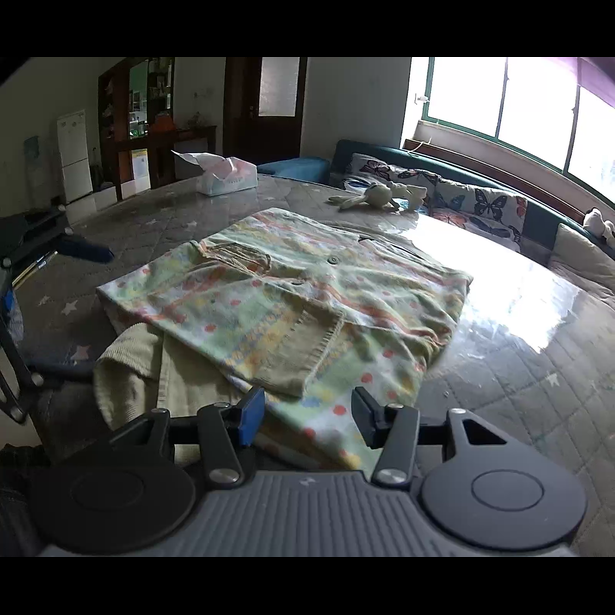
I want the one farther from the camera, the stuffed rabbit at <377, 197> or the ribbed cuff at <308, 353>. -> The stuffed rabbit
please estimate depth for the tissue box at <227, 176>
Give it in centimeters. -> 53.0 centimetres
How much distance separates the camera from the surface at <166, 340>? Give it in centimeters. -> 19.9 centimetres
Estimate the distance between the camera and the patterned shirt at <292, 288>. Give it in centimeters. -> 28.7 centimetres
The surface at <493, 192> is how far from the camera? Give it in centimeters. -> 127.1 centimetres
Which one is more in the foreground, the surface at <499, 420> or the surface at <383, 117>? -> The surface at <499, 420>
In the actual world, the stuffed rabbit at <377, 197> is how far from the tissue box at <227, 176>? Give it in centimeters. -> 31.6 centimetres
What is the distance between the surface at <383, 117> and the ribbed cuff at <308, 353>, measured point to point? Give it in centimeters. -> 200.0 centimetres
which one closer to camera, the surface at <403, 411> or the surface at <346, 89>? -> The surface at <403, 411>
